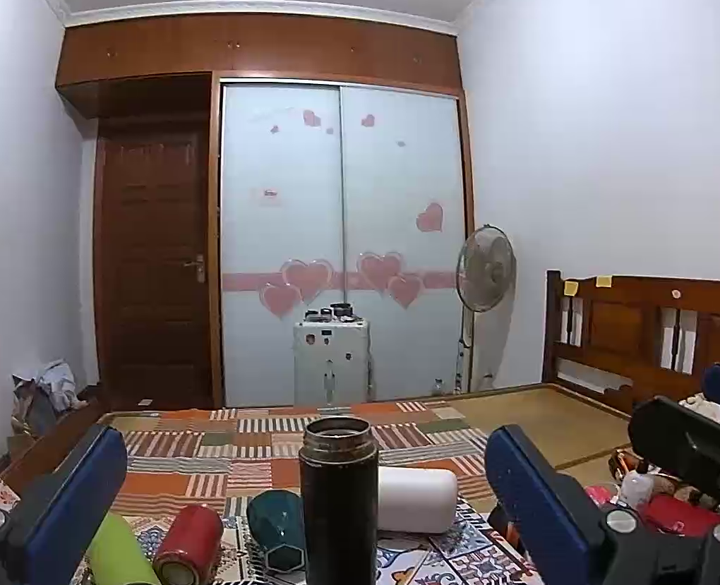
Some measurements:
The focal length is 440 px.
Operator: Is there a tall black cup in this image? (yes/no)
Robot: yes
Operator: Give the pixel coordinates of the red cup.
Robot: <188, 549>
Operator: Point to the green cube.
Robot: not in the image
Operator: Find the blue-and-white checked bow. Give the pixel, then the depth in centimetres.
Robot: not in the image
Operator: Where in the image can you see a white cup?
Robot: <416, 499>
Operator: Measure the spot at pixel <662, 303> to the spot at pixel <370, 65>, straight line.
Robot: about 208.6 centimetres
